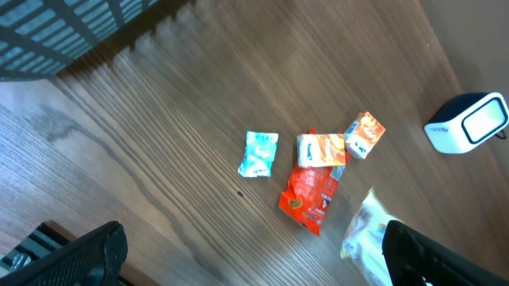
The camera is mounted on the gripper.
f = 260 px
Does a 48 mm opening suffice to grasp the orange carton at pixel (x=363, y=134) across its width?

No

What's the distance from my viewpoint to the red pouch at pixel (x=306, y=197) in mm? Just the number.

432

